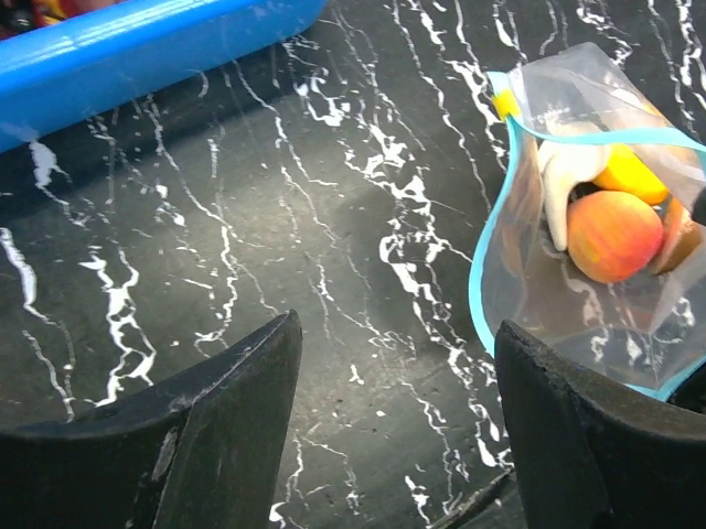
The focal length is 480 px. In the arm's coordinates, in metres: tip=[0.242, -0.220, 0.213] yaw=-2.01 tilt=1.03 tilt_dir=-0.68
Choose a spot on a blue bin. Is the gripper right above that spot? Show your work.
Blue bin: at (31, 83)
Going straight down, the gripper lands at: (295, 324)
Gap right in the picture ≈ -0.128 m
Gap up in the picture ≈ 0.099 m
Picture right, in the arm's axes = (cos(yaw), sin(yaw)) = (cos(-2.01), sin(-2.01)) = (-0.425, -0.905)
Picture up, in the arm's axes = (-sin(yaw), cos(yaw)) = (0.905, -0.425)
Move = gap right × picture right + gap up × picture up = -0.128 × (-0.425, -0.905) + 0.099 × (0.905, -0.425) = (0.144, 0.074) m
Target = tip + move = (0.242, -0.220) + (0.144, 0.074) = (0.386, -0.146) m
Distance to move = √(0.144² + 0.074²) = 0.162 m
Lined up (within 0.02 m)? 0.162 ≥ 0.02, so no
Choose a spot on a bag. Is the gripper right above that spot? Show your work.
Bag: at (642, 325)
Going straight down, the gripper lands at: (295, 324)
Gap right in the picture ≈ 0.318 m
Gap up in the picture ≈ -0.001 m
Picture right, in the arm's axes = (cos(yaw), sin(yaw)) = (cos(-2.01), sin(-2.01)) = (-0.425, -0.905)
Picture up, in the arm's axes = (-sin(yaw), cos(yaw)) = (0.905, -0.425)
Move = gap right × picture right + gap up × picture up = 0.318 × (-0.425, -0.905) + (-0.001) × (0.905, -0.425) = (-0.136, -0.287) m
Target = tip + move = (0.242, -0.220) + (-0.136, -0.287) = (0.106, -0.507) m
Distance to move = √((-0.136)² + (-0.287)²) = 0.318 m
Lined up (within 0.02 m)? 0.318 ≥ 0.02, so no
